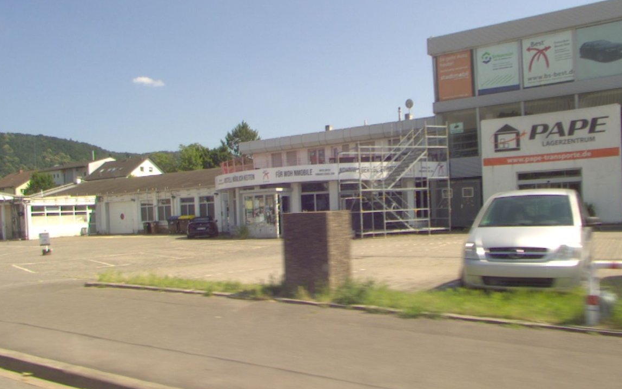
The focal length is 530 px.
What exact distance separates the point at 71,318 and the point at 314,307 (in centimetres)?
327

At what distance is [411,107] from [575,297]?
3490 centimetres

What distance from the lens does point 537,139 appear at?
27.8 metres

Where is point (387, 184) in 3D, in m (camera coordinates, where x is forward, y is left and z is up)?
(26.60, -3.83, 0.45)

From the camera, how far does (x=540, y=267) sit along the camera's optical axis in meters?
6.80

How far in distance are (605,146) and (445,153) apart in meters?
7.53

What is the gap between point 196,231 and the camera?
33.1 m

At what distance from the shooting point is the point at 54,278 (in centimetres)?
1187

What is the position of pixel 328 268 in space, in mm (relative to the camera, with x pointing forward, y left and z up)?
(7418, -235, -992)

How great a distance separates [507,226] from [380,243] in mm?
13367

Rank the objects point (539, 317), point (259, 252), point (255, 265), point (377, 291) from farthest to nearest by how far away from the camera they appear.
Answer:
point (259, 252) → point (255, 265) → point (377, 291) → point (539, 317)

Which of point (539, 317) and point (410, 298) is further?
point (410, 298)

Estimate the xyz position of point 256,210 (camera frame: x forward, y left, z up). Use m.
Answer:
(29.84, 3.06, -0.89)

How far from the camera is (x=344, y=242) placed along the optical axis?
7.73 metres

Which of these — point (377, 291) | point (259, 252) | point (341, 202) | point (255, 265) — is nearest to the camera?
point (377, 291)

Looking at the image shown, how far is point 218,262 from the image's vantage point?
1648 centimetres

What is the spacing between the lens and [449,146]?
33428 mm

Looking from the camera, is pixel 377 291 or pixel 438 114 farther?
pixel 438 114

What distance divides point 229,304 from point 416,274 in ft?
18.3

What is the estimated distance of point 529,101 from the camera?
28.9 meters

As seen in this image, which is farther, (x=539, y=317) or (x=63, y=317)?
(x=63, y=317)

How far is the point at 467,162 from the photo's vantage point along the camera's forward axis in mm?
30781

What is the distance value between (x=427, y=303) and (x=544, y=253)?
1781mm
